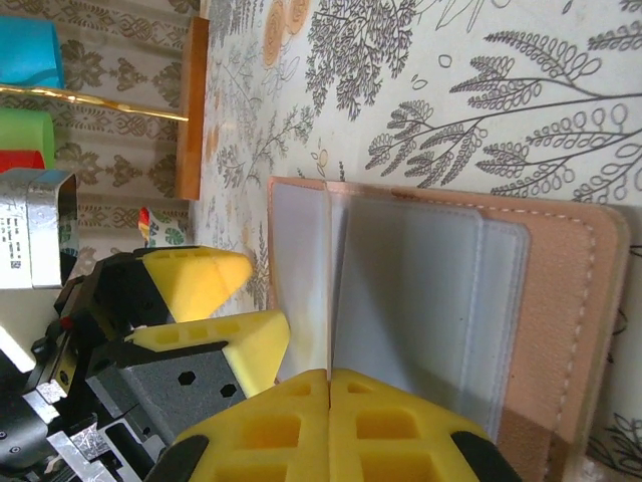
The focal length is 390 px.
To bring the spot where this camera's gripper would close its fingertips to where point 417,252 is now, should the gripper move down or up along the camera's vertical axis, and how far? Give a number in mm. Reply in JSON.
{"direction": "up", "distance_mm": 33}

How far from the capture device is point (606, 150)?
0.214 feet

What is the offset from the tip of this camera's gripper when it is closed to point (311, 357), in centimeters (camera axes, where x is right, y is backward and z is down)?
(-0.6, -6.3, 1.1)

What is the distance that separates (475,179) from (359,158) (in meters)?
0.055

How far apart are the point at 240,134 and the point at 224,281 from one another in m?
0.119

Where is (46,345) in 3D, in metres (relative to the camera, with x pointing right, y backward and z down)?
(-0.114, -0.159, 0.043)

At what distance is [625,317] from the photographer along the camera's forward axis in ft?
0.203

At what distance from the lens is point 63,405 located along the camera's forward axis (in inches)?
5.79

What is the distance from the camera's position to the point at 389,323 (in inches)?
4.29

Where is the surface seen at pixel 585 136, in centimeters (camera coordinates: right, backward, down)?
(4.6, -6.8, -1.8)

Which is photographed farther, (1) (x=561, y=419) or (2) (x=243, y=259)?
(2) (x=243, y=259)

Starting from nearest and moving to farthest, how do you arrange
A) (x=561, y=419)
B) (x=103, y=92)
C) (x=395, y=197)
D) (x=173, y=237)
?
(x=561, y=419)
(x=395, y=197)
(x=173, y=237)
(x=103, y=92)

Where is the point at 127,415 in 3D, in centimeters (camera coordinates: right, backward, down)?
(-7.1, -14.1, 6.3)

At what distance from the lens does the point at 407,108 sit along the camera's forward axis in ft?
0.376

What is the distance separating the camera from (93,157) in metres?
0.577

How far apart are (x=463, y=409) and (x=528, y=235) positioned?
0.040m

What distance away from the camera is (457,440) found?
0.202ft

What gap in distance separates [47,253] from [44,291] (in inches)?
2.19

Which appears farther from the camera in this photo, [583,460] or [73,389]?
[73,389]

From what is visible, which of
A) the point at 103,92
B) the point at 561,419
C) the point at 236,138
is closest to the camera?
the point at 561,419

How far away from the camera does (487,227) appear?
0.080 meters

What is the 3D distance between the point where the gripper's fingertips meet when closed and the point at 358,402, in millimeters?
21

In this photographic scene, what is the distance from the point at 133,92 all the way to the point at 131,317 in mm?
479

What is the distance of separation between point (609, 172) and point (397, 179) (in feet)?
0.195

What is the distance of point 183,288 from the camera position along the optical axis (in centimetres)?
23.8

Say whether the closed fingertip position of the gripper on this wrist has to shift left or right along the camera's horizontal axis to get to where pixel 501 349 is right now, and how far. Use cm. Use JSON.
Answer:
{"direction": "right", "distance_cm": 3.3}

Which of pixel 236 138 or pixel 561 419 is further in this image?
pixel 236 138
